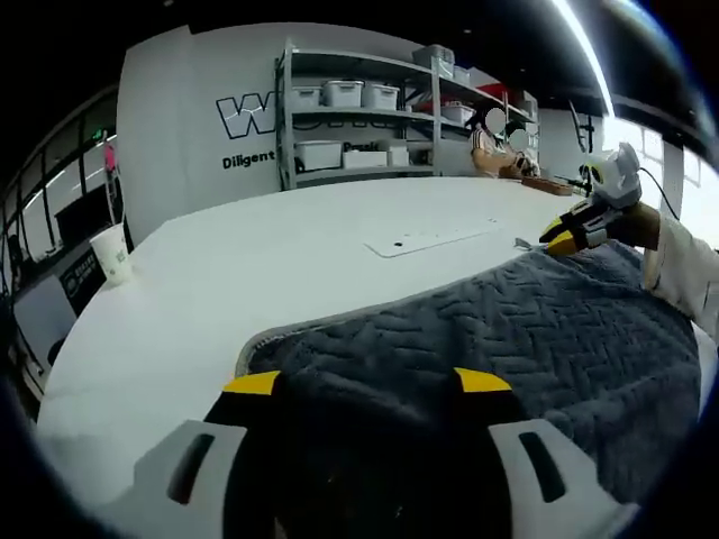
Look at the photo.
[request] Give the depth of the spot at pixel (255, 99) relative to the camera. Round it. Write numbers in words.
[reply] One hundred seventy-two centimetres
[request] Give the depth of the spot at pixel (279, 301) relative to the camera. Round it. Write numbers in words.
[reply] Nineteen centimetres
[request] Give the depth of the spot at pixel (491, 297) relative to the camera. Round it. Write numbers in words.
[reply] Eighteen centimetres
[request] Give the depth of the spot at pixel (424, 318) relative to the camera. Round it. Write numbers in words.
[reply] Sixteen centimetres
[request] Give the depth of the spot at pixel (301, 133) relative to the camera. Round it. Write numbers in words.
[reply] Two hundred eleven centimetres
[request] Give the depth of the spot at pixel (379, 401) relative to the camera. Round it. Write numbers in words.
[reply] Nine centimetres
